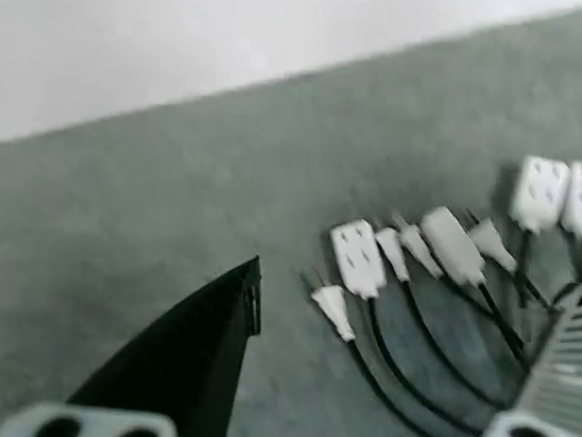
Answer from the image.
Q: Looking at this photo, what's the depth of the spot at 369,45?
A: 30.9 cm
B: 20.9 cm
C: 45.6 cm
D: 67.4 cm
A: C
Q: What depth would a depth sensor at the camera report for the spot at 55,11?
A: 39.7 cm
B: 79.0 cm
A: A
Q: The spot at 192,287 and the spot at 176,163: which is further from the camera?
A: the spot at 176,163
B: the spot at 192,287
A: A
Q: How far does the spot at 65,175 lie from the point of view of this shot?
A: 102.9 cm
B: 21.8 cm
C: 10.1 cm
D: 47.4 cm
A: D
